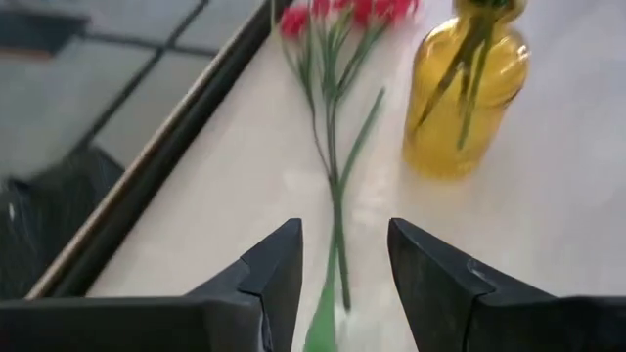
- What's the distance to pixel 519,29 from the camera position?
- 12.8 inches.
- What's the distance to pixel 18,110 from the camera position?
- 68.3 inches.
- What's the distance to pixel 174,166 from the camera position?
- 11.5 inches.
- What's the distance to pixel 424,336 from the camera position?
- 3.1 inches.
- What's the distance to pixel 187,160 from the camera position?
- 11.6 inches.
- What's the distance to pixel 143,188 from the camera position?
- 10.5 inches.
